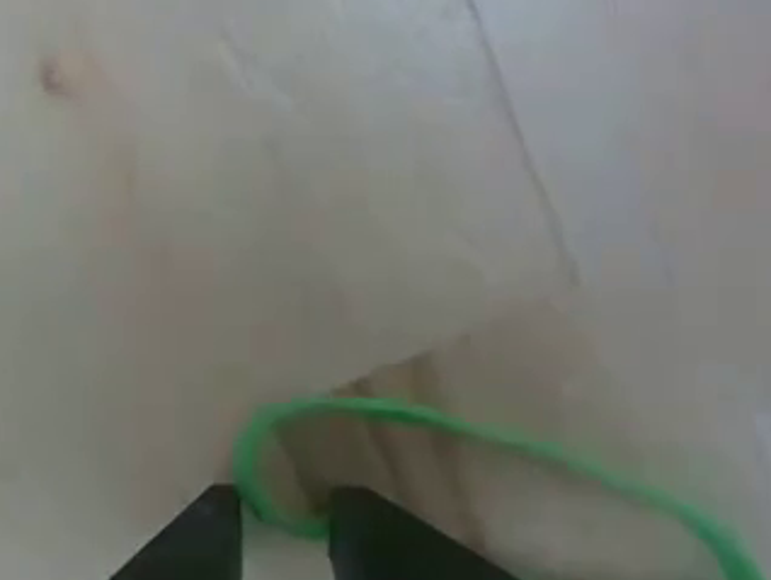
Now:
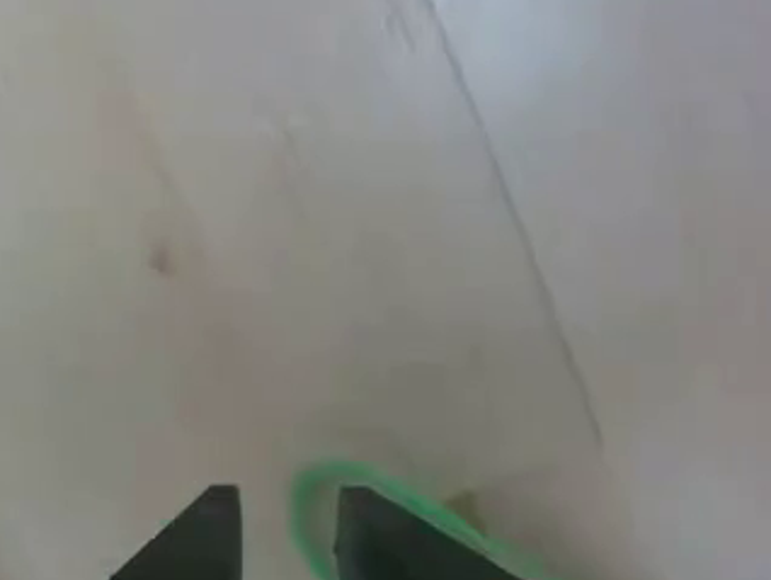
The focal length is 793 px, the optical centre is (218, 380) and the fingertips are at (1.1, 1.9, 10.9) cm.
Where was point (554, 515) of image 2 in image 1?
[518, 380]
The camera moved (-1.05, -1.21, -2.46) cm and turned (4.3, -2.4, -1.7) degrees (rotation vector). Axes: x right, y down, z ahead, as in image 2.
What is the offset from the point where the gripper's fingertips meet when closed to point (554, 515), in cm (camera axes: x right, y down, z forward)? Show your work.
Same point in image 1: (518, 380)
Lens distortion: small
Corrected for the turn = (518, 380) rotated by (-4.3, 2.4, 1.7) degrees = (557, 450)
Disparity in y = 450 - 515 = -65 px
Pixels from centre = 450 - 380 = 70 px
Depth = (focal length * move down - pixels from centre * move ahead) / disparity = (793 * (-1.21) - 70 * (-2.46)) / (-65) = (-959.53 - (-172.2)) / (-65) = -787.33 / (-65) = 12.1 cm
Right of the camera = (x - centre x) * depth / focal length = (554 - 218) * 12.1 / 793 = 5.1 cm
Down from the camera = (y - centre y) * depth / focal length = (515 - 380) * 12.1 / 793 = 2.1 cm
Offset = (right, down, depth) - fingertips = (5.1, 2.1, 12.1) - (1.1, 1.9, 10.9) = (4.0, 0.2, 1.2) cm
Would the fingertips close on that exact spot? maybe
